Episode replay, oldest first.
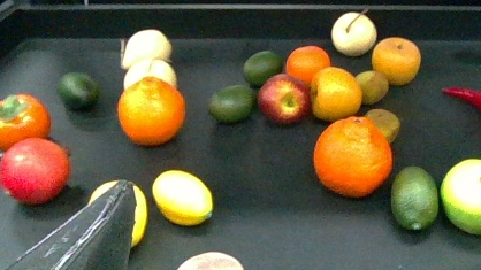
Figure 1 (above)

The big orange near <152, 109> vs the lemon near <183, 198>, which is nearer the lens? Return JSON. {"value": "lemon"}
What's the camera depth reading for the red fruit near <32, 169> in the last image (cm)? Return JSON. {"value_cm": 55.8}
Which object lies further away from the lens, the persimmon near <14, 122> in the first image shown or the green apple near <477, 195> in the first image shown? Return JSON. {"value": "persimmon"}
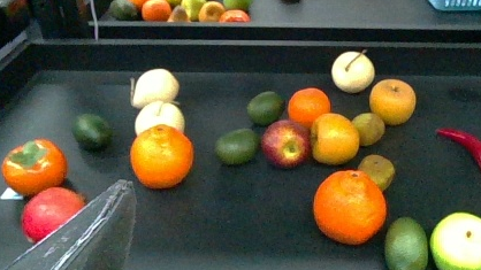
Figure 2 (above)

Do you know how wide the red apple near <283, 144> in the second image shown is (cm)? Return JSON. {"value_cm": 7.8}
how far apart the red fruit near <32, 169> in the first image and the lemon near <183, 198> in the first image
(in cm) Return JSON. {"value_cm": 19.3}
